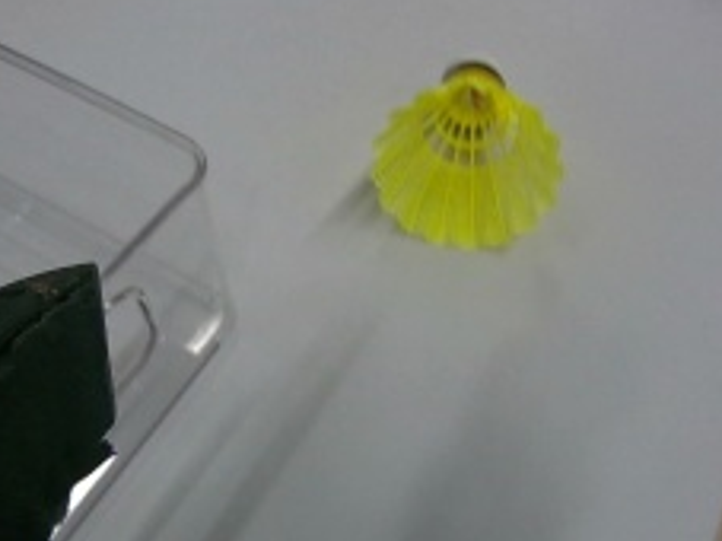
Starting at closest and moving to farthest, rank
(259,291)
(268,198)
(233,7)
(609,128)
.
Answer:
(259,291), (268,198), (609,128), (233,7)

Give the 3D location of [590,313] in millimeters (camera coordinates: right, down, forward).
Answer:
(80, 15, 238)

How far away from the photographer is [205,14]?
0.32m

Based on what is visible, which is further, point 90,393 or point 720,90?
point 720,90

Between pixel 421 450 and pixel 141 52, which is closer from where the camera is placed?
pixel 421 450

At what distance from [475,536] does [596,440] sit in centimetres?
5.0

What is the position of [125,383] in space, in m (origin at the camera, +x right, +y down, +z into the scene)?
(-0.074, 0.036, 0.218)

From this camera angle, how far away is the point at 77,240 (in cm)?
24.7

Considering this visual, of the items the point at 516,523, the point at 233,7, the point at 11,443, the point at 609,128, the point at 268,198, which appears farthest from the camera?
the point at 233,7

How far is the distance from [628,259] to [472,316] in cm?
6.5

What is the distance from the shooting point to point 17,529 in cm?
7.2

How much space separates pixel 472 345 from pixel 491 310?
1.6cm

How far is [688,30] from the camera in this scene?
0.32m

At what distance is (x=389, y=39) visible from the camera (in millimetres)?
312

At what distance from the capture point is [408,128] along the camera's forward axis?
0.24 metres

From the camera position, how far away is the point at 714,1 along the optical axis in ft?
1.11

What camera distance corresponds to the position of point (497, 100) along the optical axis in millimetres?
240

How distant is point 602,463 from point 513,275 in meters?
0.07

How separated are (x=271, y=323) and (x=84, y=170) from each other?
9.9 centimetres

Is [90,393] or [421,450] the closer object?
[90,393]

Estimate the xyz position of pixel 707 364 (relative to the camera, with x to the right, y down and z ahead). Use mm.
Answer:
(117, 32, 229)

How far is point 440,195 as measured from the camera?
0.26m

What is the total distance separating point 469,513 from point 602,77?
203mm
